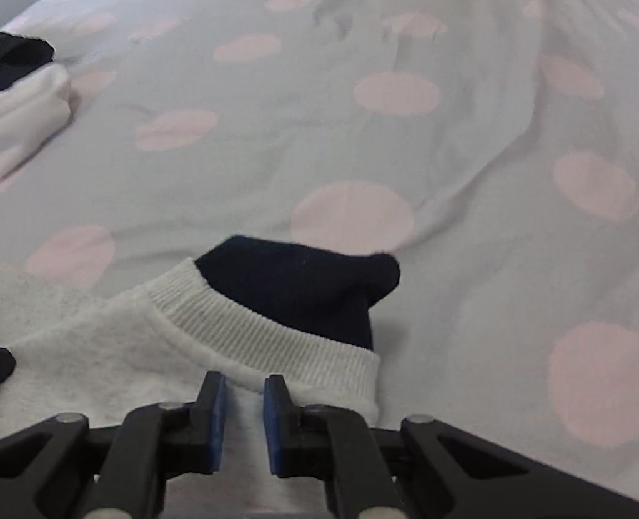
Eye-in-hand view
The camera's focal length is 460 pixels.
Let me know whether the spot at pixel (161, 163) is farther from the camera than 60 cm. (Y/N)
N

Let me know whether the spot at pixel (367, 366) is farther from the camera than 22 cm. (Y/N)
N

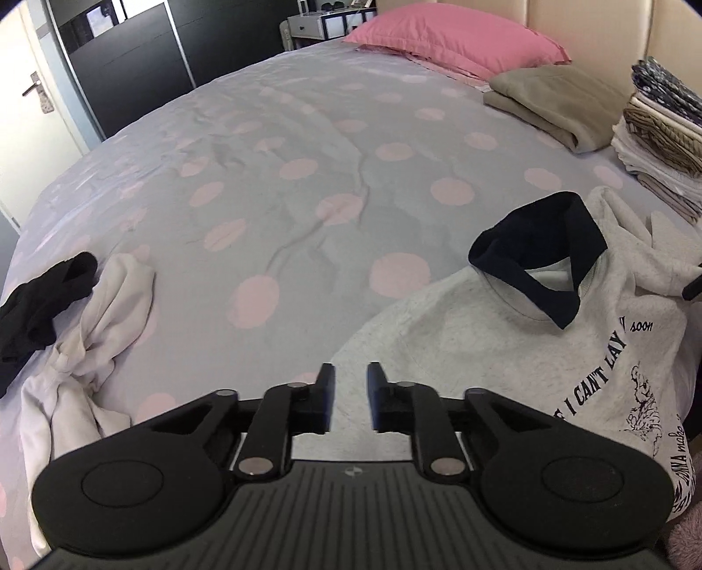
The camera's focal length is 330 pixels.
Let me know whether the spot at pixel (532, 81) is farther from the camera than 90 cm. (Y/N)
N

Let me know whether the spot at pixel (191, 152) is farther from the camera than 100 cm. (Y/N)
N

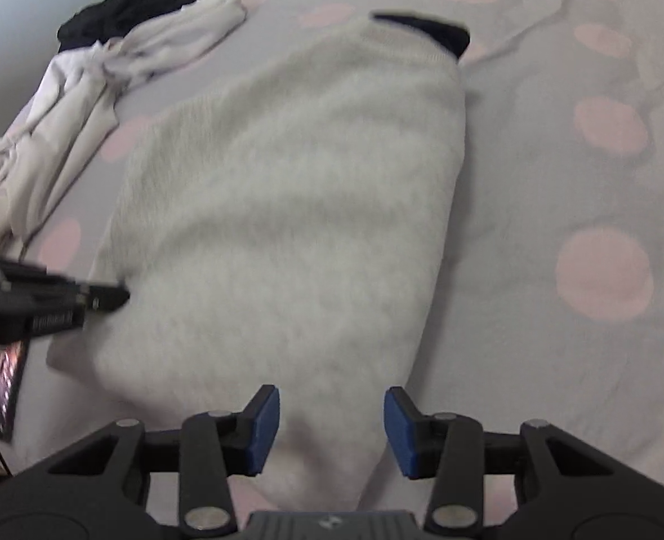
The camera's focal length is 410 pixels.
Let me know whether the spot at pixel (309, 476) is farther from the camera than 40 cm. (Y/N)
N

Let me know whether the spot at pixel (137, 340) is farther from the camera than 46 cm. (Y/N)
N

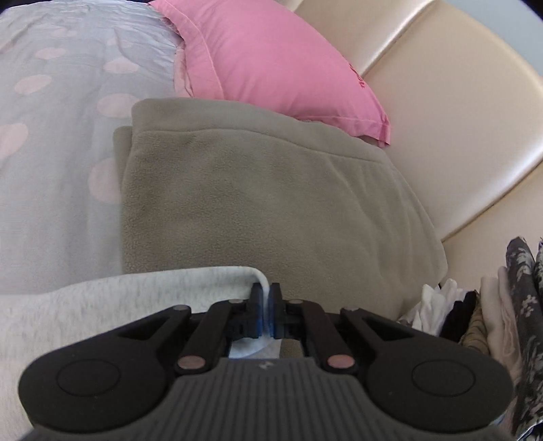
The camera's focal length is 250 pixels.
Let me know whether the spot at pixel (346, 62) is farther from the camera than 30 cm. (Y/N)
Y

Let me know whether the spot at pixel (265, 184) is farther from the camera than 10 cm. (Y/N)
Y

